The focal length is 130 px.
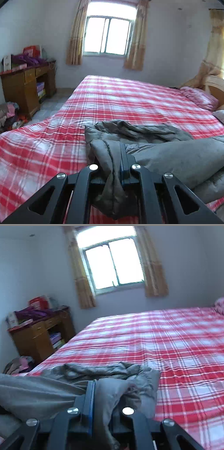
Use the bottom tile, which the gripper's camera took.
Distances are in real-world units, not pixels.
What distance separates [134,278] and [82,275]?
3.009 ft

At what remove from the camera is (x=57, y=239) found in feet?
6.788

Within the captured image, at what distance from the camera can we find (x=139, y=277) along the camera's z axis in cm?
217.2

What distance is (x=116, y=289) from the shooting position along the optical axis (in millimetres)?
2279

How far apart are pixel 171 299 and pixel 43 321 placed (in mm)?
2085

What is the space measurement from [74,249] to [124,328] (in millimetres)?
1992

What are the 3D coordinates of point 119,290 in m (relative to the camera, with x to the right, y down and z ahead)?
(0.140, -0.836, 2.261)

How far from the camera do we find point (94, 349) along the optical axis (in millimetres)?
798

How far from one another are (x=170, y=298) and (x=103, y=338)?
1.674 m

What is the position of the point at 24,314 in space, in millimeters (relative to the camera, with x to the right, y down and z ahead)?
(-1287, -391, 1674)

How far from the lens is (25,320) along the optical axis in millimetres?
1697

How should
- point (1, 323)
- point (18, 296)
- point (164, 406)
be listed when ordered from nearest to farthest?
point (164, 406)
point (1, 323)
point (18, 296)

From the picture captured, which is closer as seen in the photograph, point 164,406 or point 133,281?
point 164,406

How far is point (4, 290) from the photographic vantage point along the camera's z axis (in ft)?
5.292

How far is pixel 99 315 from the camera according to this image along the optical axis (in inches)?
98.60

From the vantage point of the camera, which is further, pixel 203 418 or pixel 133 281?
pixel 133 281

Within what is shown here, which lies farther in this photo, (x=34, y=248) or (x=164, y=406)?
(x=34, y=248)

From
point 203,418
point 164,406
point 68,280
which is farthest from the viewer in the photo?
point 68,280

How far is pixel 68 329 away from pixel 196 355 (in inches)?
91.12

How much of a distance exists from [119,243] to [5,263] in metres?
2.064

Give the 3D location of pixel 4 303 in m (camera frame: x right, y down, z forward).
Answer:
(-1.713, -0.621, 1.636)

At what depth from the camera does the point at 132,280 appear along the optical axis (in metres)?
2.222

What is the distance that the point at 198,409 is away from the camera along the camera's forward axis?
0.886 ft
